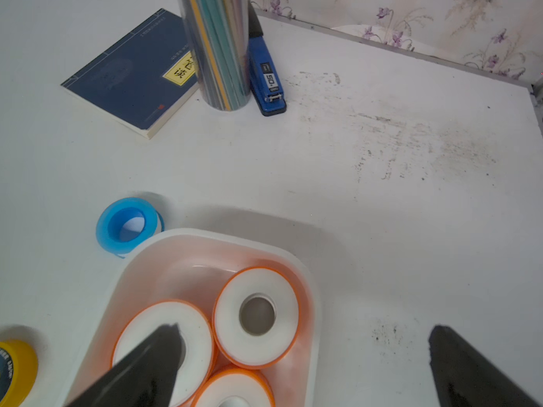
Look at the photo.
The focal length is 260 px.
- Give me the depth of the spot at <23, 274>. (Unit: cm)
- Estimated at 27.5 centimeters.
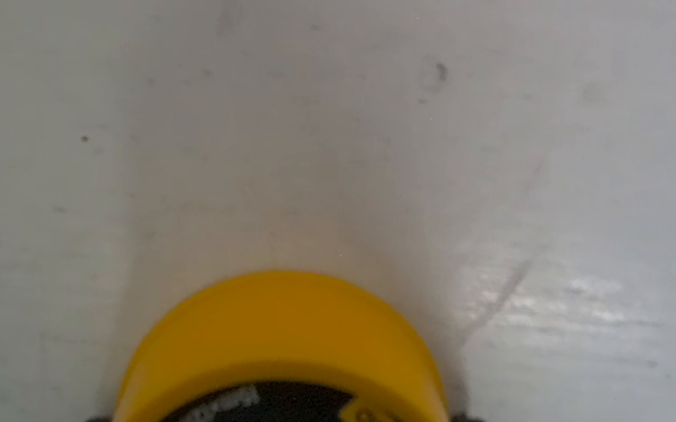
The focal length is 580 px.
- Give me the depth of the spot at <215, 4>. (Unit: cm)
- Estimated at 7.4 centimeters.
